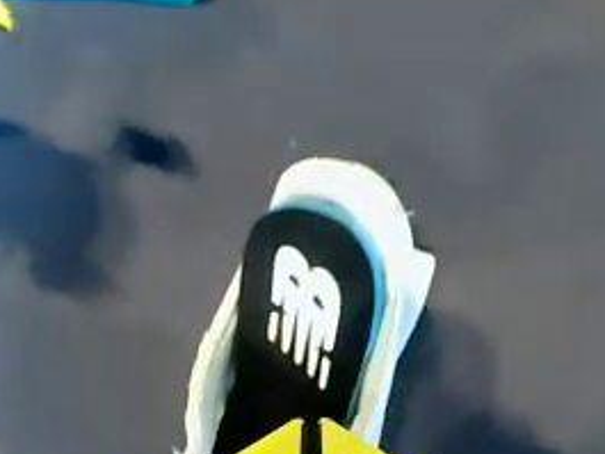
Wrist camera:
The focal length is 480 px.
* **line length point x=58, y=446 to the insole seen at x=286, y=249:** 9.5 inches.
* **range point x=240, y=217 to point x=234, y=108:** 3.0 inches.
* **point x=473, y=249 depth value:** 10.6 inches.
* **the insole seen at x=286, y=249 z distance from camera:** 7.2 inches.
